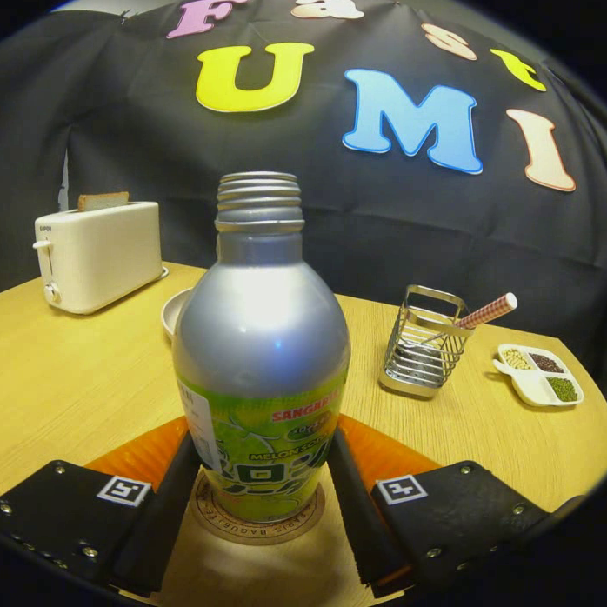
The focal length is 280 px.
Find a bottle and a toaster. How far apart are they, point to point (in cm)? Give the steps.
Bottle: at (260, 345), depth ≈ 7.5 cm
Toaster: at (99, 254), depth ≈ 35.9 cm
Offset across the image ≈ 26.0 cm
Depth offset = 35.9 - 7.5 = 28.4 cm
Total distance = √(offset across the image² + depth offset²) = √(26.0² + 28.4²) = 38.5 cm
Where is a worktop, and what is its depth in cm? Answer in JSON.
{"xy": [35, 381], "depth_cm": 21.7}
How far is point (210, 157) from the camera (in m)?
0.602
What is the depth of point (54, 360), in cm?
25.5
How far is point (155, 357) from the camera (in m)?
0.285
